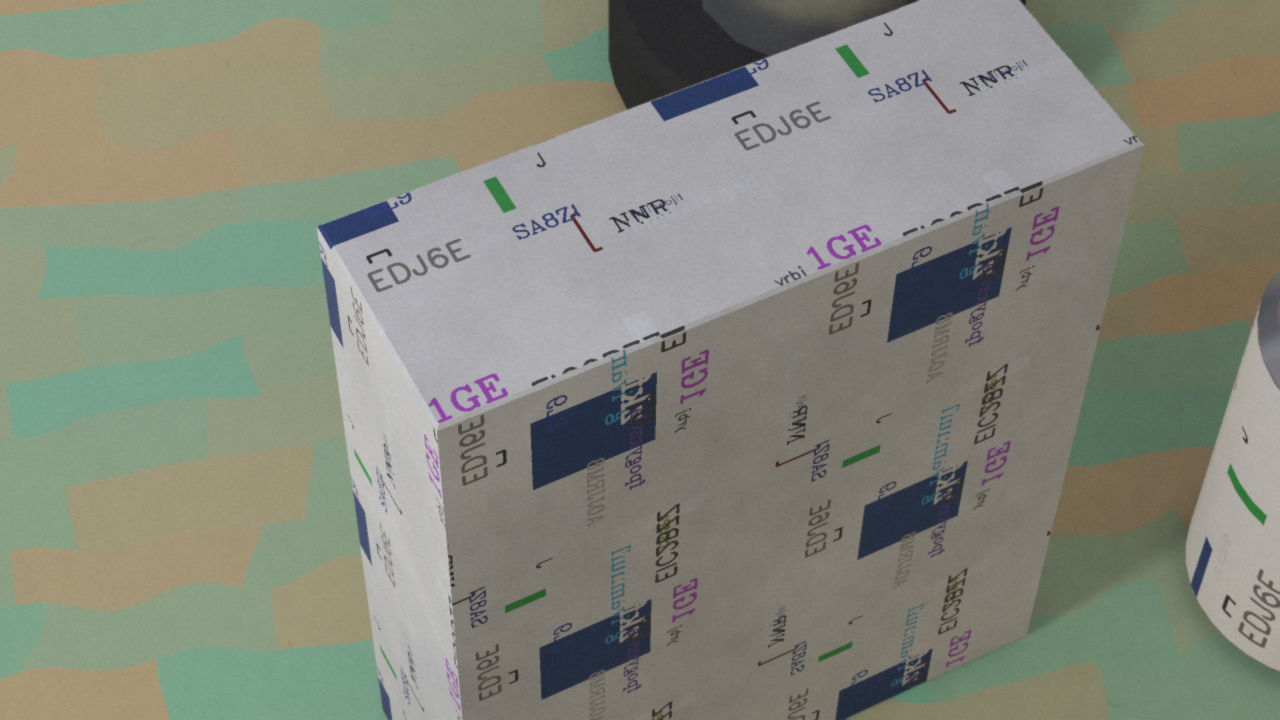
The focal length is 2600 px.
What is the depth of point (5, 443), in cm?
74.6
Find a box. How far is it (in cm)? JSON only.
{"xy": [733, 382], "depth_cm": 54.3}
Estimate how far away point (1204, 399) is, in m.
0.76
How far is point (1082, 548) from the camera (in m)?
0.73
